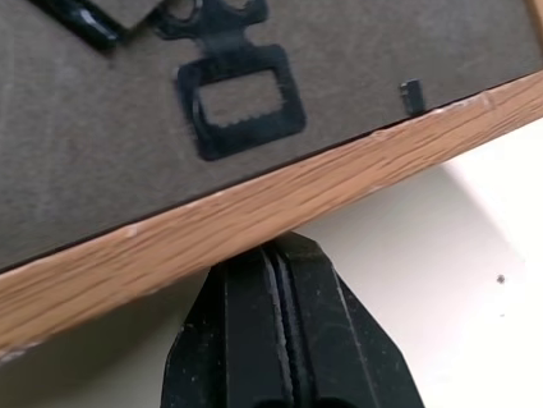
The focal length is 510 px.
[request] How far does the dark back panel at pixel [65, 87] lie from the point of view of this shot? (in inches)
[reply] 2.6
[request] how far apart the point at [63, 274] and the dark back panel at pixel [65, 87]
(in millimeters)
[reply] 25
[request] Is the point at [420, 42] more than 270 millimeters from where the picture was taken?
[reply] Nope
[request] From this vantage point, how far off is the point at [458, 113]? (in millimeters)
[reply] 111
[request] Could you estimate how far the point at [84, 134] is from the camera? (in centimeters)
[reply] 6.6
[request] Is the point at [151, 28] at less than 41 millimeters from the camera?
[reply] Nope
